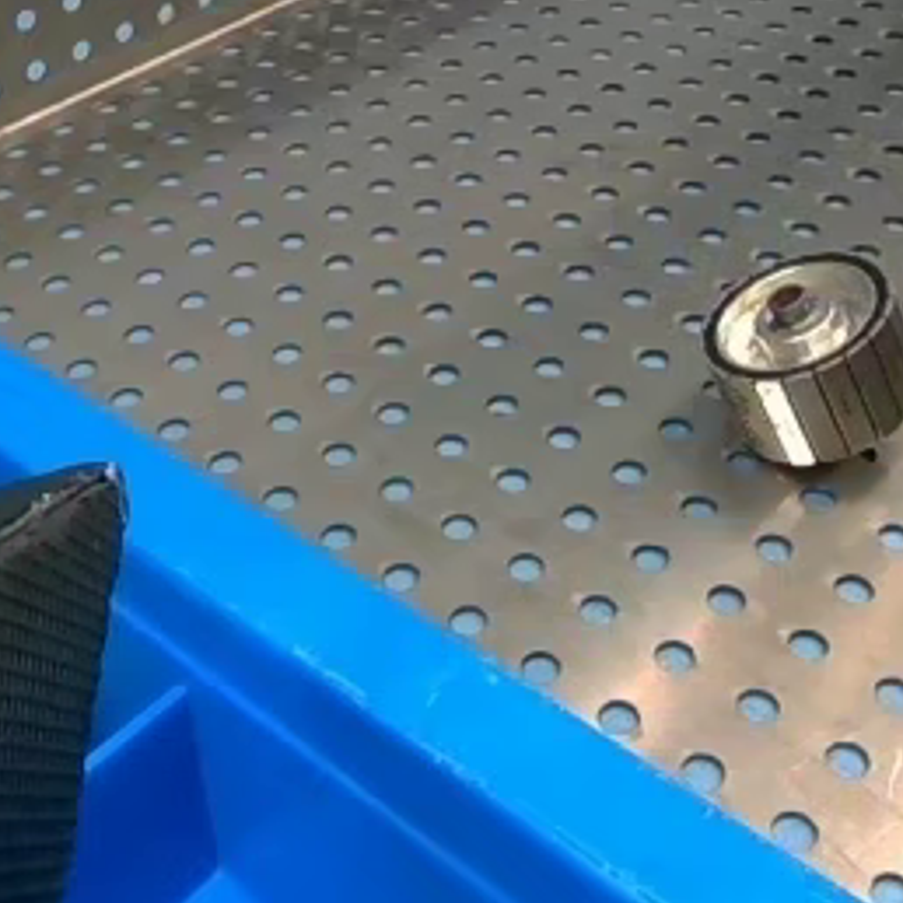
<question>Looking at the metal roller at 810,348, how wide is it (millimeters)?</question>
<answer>about 35 mm</answer>
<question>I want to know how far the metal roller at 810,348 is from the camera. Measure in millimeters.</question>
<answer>about 266 mm</answer>
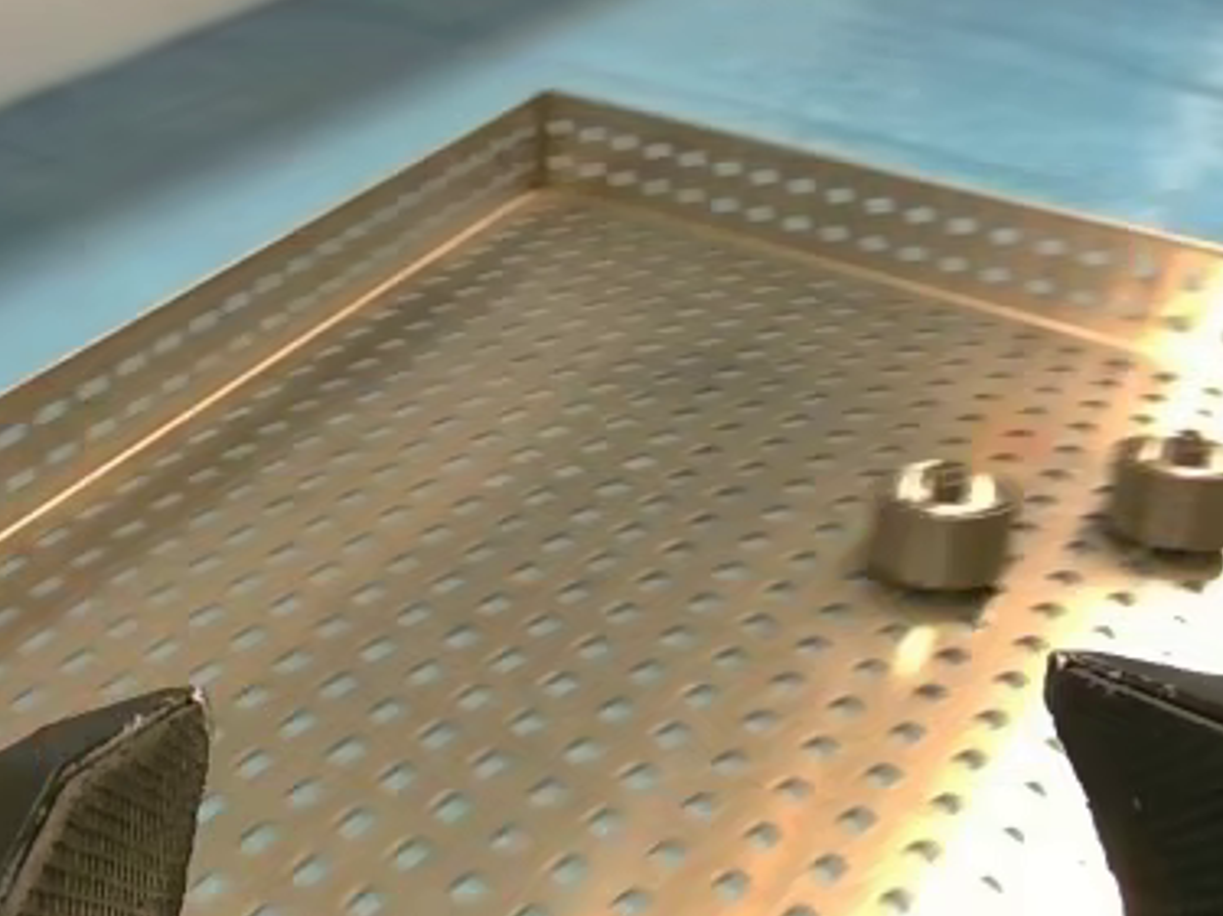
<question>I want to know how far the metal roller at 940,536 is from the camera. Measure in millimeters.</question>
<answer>about 331 mm</answer>
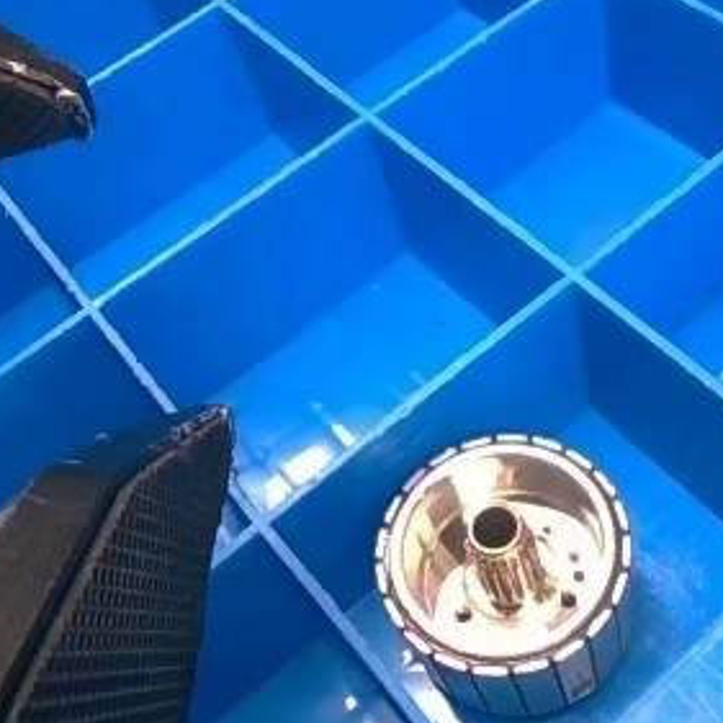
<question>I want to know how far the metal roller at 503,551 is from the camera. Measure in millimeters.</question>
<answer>about 136 mm</answer>
